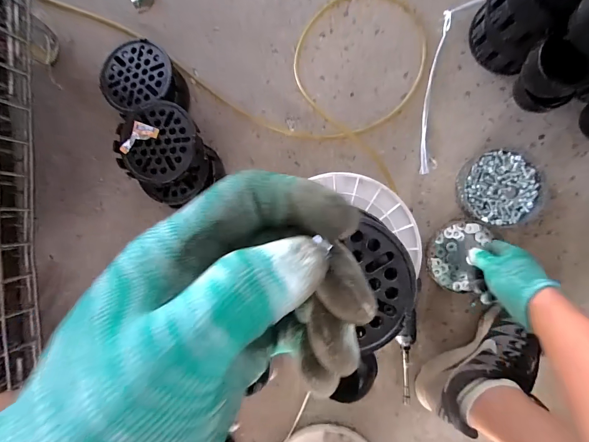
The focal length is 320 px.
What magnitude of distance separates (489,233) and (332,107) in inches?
14.39

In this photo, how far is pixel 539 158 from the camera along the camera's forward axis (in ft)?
1.85

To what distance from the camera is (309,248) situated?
113 mm

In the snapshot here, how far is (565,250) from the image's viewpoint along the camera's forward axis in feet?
1.89

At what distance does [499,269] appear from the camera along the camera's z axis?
43.3 cm

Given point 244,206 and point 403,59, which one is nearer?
point 244,206

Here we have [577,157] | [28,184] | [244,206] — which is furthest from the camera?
[577,157]

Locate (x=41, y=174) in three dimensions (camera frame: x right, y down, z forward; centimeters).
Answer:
(-43.7, -8.0, 55.9)

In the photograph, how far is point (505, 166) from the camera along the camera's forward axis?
567 millimetres

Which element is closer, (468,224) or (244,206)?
(244,206)

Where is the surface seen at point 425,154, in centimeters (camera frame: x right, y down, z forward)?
(23.7, -12.2, 58.9)

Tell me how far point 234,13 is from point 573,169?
668 mm

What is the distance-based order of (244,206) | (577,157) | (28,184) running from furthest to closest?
1. (577,157)
2. (28,184)
3. (244,206)

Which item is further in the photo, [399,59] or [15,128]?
[399,59]

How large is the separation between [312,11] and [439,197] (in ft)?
1.34

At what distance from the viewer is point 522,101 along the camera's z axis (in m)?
0.49

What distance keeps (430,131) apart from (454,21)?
0.19 m

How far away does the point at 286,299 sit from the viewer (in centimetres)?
10.0

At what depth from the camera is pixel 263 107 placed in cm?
60.2

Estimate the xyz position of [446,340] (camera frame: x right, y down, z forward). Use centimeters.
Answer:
(28.5, 22.4, 60.7)

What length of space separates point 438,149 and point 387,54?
0.20 metres

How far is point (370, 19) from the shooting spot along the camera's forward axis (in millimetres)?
582

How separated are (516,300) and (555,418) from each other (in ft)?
0.56
